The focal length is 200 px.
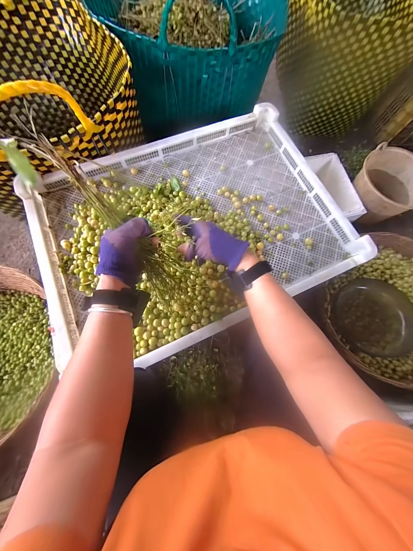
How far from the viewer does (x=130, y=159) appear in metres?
0.596

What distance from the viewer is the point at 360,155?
1.019 m

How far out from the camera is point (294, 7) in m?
0.862

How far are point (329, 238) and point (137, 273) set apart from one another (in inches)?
21.80

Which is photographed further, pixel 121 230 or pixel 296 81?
pixel 296 81

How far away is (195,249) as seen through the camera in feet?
1.155

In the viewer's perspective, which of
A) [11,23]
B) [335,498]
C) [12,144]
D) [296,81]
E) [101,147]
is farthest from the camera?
[296,81]

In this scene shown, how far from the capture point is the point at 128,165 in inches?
23.73

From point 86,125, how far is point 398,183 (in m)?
1.293

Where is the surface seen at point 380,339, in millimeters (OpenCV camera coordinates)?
(556, 206, 629)

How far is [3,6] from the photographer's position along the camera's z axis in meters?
0.635

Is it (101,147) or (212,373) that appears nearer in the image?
(101,147)

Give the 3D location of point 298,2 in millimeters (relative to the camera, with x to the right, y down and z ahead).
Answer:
(392, -1156, 836)

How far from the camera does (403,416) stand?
22.10 inches

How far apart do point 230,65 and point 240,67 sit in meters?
0.042

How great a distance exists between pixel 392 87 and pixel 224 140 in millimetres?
1113

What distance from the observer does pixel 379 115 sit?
3.671ft

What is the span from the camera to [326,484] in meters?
0.177

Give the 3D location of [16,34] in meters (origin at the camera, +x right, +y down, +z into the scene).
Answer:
(-0.662, -0.838, 0.686)

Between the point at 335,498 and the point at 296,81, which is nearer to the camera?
the point at 335,498

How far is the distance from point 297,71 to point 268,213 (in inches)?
34.24

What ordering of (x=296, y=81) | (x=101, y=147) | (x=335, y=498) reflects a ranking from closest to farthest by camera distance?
(x=335, y=498), (x=101, y=147), (x=296, y=81)

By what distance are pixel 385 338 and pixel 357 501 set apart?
2.235ft
